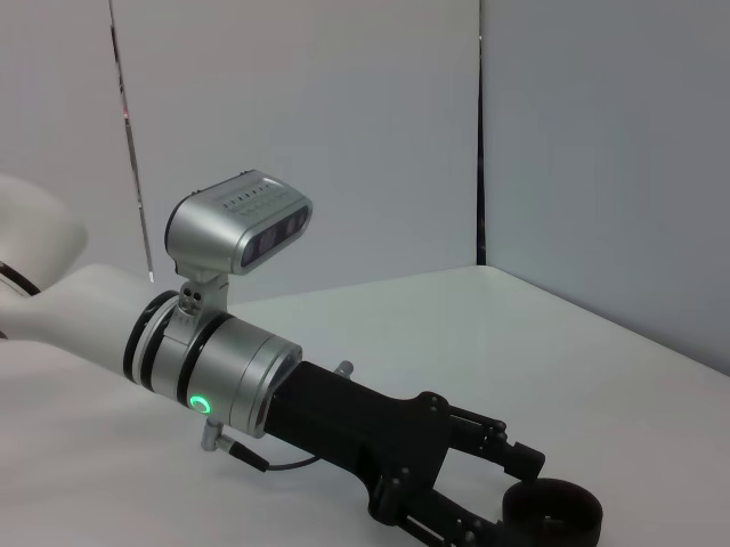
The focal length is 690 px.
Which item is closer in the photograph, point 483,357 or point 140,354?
point 140,354

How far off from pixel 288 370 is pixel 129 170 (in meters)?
0.42

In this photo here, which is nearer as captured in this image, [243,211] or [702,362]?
[243,211]

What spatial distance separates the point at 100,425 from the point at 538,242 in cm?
50.2

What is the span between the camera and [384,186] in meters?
0.82

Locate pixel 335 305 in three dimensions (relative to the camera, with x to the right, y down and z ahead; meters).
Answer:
(-0.042, 0.035, 0.779)

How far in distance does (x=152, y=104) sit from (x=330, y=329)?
11.36 inches

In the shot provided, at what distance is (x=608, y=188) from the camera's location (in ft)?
2.21

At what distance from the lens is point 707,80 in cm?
55.0

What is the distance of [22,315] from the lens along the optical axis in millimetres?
385

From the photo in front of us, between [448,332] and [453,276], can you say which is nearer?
[448,332]

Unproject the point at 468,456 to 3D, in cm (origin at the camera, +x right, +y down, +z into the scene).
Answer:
(6.5, 12.4, 47.1)

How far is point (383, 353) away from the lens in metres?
0.64

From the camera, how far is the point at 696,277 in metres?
0.60

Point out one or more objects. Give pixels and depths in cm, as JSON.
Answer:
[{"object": "cup", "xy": [552, 515], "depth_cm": 39.6}]

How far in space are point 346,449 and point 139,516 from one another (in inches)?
6.12

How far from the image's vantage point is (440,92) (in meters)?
0.82

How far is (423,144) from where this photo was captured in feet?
2.71
